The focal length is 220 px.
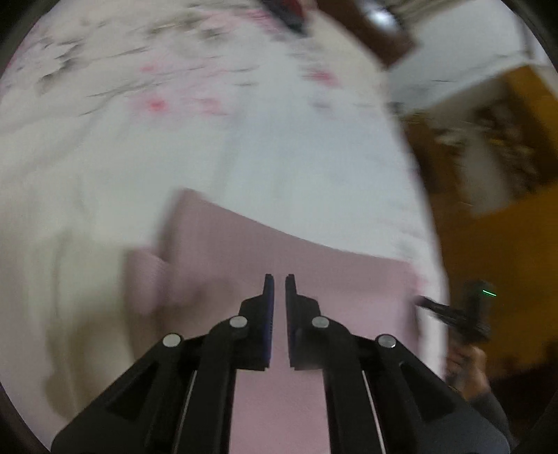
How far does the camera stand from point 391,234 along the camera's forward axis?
39.3 cm

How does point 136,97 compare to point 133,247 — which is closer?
point 133,247

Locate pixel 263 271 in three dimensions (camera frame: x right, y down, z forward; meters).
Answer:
(-0.015, 0.036, 0.183)

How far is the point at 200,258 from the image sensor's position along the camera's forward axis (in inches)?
5.84

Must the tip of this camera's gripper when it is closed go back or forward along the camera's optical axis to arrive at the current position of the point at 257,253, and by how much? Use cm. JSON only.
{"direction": "forward", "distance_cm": 5.5}

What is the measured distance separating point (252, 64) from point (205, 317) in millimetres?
356

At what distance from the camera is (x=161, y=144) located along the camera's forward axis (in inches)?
5.85

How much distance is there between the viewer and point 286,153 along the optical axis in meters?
0.258

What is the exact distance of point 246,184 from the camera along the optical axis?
20.1 centimetres

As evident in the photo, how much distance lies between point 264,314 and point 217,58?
32.1cm

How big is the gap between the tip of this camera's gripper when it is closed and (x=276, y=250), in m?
0.072

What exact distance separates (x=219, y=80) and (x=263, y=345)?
0.922ft

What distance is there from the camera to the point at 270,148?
0.790ft

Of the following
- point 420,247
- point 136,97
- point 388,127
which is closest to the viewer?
point 136,97

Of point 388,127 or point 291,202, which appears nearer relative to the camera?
point 291,202

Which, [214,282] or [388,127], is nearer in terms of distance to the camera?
[214,282]

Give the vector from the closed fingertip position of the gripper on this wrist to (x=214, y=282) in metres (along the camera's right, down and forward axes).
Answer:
(-0.048, 0.004, 0.018)

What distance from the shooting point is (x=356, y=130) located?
45.0 centimetres

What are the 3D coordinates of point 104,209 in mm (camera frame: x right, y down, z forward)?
(-116, -13, 105)

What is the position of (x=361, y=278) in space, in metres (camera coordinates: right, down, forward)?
(0.113, 0.068, 0.277)

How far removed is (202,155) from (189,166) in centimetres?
1.9

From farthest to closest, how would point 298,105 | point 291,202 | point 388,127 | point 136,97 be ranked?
point 388,127 → point 298,105 → point 291,202 → point 136,97

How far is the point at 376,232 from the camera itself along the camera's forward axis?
0.354m

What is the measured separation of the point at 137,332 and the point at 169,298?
0.107 ft

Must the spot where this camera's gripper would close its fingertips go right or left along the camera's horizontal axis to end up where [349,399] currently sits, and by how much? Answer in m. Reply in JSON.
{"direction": "right", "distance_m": 0.019}

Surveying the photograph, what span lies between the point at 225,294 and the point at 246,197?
92 millimetres

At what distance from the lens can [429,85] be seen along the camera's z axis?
4.094 ft
